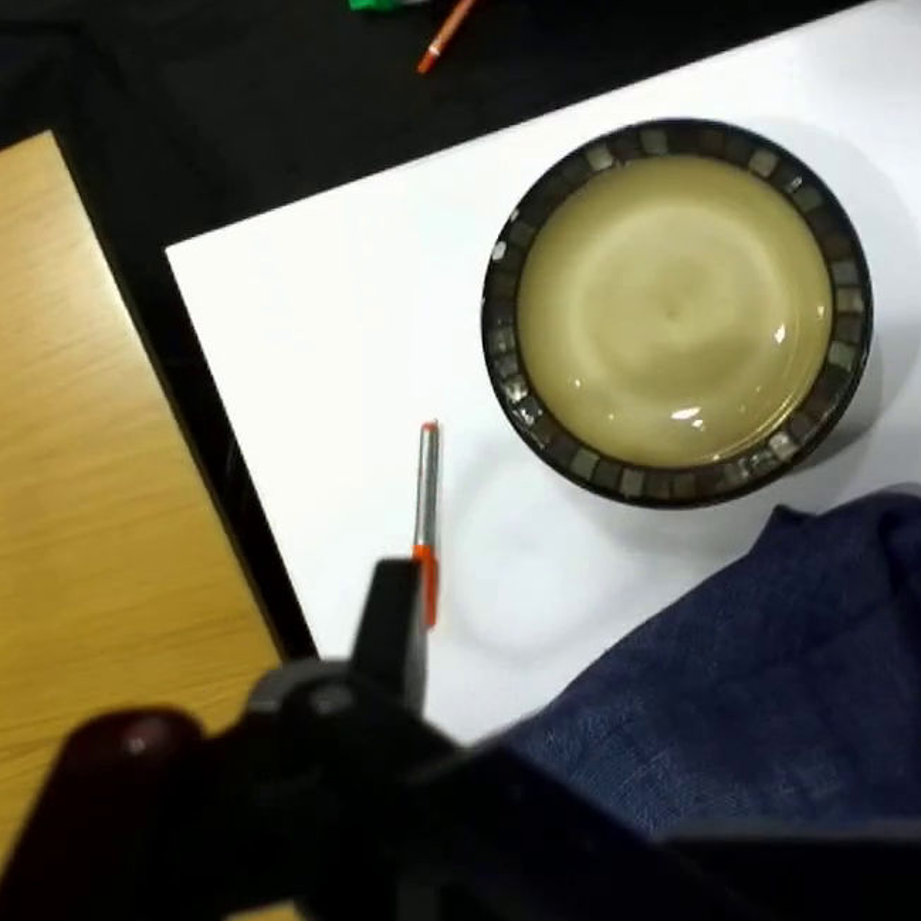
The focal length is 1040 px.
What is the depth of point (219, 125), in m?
1.389
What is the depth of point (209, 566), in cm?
65.6
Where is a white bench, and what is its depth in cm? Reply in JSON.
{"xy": [328, 322], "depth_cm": 61.9}
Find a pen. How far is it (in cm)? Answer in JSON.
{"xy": [426, 518], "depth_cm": 64.3}
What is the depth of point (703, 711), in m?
0.614
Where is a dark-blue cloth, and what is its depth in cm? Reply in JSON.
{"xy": [796, 676], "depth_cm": 60.1}
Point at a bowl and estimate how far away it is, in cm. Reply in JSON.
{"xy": [676, 314], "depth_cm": 58.8}
